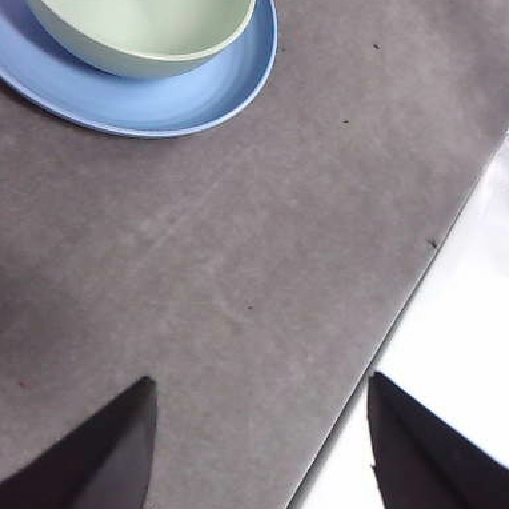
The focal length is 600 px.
In camera terms, does the TCP go up or down to point at the blue plate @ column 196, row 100?
up
to get to the bowl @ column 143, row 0, which way does the gripper go and how far on each axis
left by 79 millimeters / up by 83 millimeters / forward by 316 millimeters
The gripper must shift which way to line up with the blue plate, left or right?
left
After a 500 millimeters push forward along its pointing axis, is the end effector still shy of the blue plate?
no
